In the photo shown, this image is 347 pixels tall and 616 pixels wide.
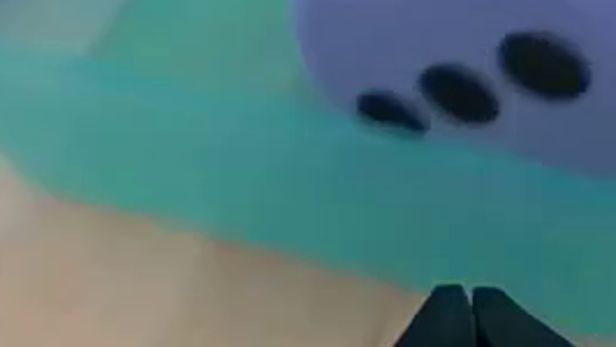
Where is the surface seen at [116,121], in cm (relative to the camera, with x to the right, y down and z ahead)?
(-3.6, -1.0, 14.9)

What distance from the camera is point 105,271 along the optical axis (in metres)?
0.18

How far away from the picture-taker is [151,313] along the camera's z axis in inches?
6.87

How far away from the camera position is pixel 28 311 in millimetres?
179

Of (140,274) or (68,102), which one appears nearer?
(68,102)

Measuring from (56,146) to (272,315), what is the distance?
0.195 ft

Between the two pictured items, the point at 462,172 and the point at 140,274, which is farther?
the point at 140,274

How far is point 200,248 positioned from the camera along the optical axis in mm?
182

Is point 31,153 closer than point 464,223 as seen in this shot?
No

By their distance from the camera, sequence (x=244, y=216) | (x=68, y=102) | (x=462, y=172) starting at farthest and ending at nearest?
(x=244, y=216) → (x=68, y=102) → (x=462, y=172)

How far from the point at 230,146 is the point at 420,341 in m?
0.07

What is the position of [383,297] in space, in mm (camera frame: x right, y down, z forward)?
(17, 28, 169)

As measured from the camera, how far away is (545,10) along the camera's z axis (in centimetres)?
11.3

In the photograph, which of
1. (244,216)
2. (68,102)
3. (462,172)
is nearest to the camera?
(462,172)

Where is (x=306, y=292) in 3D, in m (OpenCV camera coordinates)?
(0.000, 0.027, 0.172)

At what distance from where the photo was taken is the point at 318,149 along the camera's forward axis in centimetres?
13.1

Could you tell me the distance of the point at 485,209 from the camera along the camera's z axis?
128mm

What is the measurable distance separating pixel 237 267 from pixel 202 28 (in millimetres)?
77

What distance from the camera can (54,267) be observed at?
0.18m

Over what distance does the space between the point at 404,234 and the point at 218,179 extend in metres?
0.04

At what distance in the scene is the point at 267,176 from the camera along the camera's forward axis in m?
0.15

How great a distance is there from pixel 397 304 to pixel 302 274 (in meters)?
0.02
